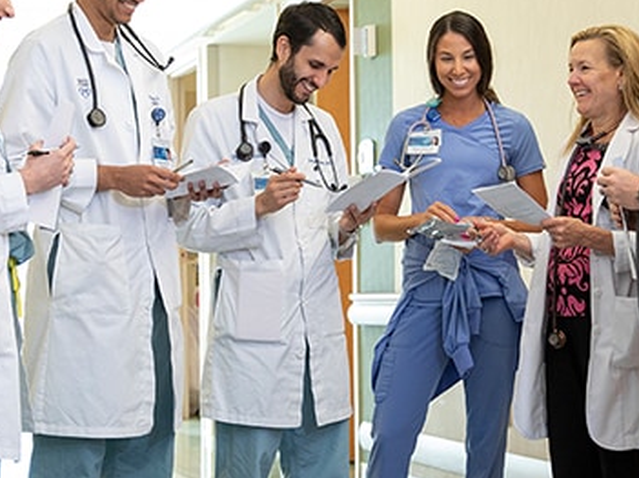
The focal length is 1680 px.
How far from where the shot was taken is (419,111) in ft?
14.9

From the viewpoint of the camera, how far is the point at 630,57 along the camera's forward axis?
13.4ft

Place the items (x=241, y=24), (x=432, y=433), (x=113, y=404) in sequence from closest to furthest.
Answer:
(x=113, y=404)
(x=432, y=433)
(x=241, y=24)

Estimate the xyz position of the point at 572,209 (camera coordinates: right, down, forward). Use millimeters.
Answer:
(627, -72, 4138)

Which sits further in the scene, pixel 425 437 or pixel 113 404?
pixel 425 437

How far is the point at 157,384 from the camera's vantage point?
388cm

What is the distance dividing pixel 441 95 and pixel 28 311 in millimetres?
1332

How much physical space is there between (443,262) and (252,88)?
2.15 ft

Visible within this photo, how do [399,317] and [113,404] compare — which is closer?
[113,404]

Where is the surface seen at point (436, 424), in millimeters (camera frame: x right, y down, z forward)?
(489, 779, 7012)

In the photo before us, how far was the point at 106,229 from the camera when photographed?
3.71 meters

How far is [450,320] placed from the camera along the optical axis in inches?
170

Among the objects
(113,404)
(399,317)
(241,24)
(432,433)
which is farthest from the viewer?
(241,24)

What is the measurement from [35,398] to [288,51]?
109 centimetres

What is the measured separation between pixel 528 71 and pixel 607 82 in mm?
2176

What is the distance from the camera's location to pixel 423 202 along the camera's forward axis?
4.46m

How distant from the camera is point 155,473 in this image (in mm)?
3873

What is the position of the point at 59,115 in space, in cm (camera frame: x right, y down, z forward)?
(-57, -27, 375)

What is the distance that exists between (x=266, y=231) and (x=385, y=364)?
1.91 ft

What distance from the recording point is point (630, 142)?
157 inches

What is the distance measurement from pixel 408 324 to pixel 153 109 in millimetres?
963

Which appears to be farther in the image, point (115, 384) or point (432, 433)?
point (432, 433)

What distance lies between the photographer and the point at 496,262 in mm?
4350
